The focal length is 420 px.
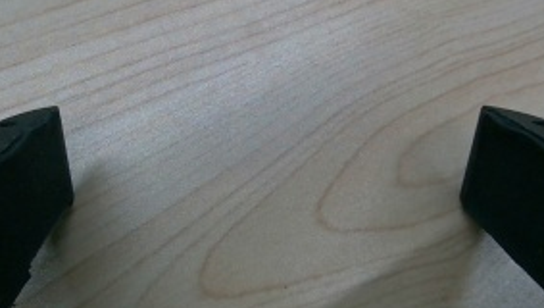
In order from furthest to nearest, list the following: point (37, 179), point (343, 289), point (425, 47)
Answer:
point (425, 47) > point (343, 289) > point (37, 179)

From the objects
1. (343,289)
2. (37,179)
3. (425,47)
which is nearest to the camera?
(37,179)

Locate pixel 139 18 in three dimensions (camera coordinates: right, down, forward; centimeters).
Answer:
(-3.7, -3.7, 11.1)

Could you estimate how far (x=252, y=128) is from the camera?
0.103 metres

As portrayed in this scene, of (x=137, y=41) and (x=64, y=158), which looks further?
(x=137, y=41)

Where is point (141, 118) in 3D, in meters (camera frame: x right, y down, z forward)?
(-0.033, -0.009, 0.101)

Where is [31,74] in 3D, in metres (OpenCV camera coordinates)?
(-0.062, -0.021, 0.103)

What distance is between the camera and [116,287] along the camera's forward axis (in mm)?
88

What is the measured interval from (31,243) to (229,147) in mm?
47

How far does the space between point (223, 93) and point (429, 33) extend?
59mm

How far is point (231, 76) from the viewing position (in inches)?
4.23

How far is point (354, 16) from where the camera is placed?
117mm

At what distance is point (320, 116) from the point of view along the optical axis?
10.5 cm

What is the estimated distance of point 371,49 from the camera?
0.114m

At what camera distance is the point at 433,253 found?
96 millimetres

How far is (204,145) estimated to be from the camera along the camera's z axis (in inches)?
3.95

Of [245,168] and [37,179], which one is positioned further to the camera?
[245,168]

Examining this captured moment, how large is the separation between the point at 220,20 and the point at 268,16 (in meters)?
0.013

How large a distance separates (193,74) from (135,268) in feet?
0.163

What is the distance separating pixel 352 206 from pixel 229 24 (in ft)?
0.191

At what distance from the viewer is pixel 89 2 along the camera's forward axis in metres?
0.111

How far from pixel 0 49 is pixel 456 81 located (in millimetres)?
121
